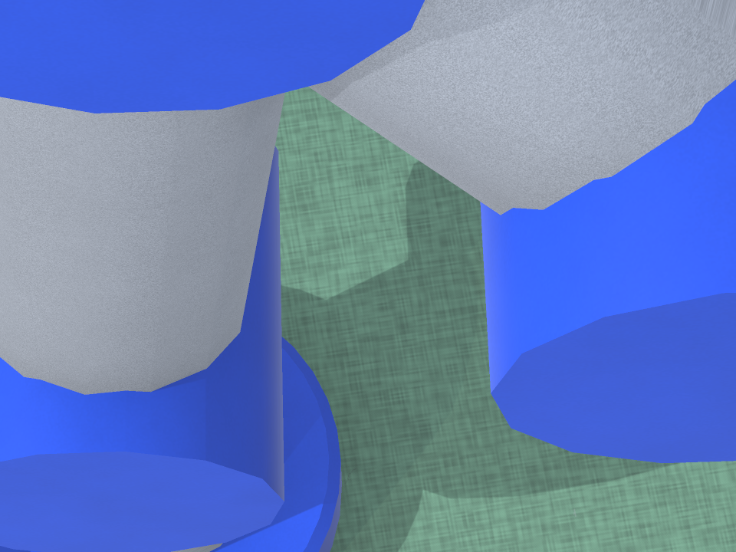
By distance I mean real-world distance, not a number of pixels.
Q: I want to know how far the spot at pixel (623, 24) is from the spot at pixel (463, 72).
A: 3.0 centimeters
Q: I want to know how far the spot at pixel (517, 455) is from the spot at pixel (159, 280).
A: 31.0 centimeters
Q: I want to know how far the spot at pixel (662, 505) is from the spot at pixel (547, 108).
A: 42.0 centimeters
Q: The spot at pixel (463, 72) — depth?
A: 39.7 centimeters
